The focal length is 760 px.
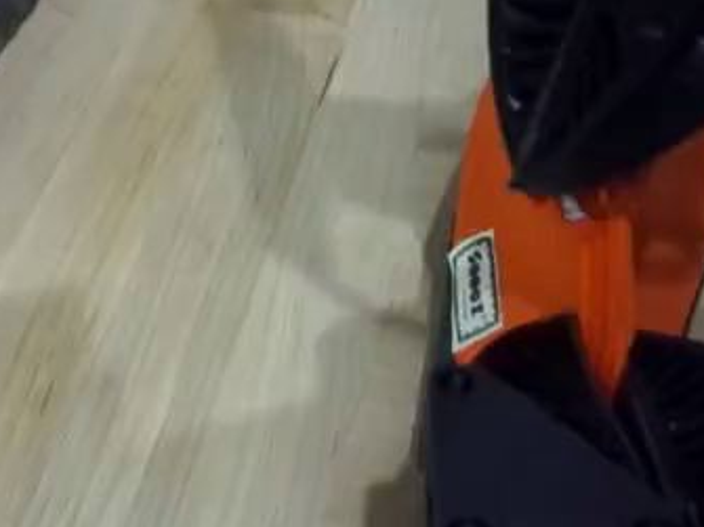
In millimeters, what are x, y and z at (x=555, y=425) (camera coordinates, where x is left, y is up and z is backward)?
(-39, -31, -142)

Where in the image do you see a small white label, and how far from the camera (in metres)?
(475, 288), 0.211 metres

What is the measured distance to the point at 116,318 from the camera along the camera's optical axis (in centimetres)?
28.6

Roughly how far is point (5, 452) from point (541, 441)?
0.637 ft

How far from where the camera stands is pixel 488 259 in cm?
21.2

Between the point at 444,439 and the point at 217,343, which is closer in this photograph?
the point at 444,439

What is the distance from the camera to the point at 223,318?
0.286 m

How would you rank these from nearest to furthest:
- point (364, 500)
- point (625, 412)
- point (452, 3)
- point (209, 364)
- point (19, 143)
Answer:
point (625, 412)
point (364, 500)
point (209, 364)
point (19, 143)
point (452, 3)

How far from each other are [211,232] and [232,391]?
0.220 ft

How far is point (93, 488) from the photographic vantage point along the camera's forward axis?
0.837 ft

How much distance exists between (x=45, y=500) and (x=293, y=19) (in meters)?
0.231

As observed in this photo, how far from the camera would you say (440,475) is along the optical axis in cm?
13.5

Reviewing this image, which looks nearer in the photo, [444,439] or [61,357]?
[444,439]

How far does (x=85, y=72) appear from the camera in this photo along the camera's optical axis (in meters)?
0.345

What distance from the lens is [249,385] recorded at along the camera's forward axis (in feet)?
0.897

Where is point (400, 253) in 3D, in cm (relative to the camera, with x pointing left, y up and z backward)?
(-1.9, 0.4, -30.1)

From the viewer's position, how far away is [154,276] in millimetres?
295

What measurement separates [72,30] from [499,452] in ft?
0.985
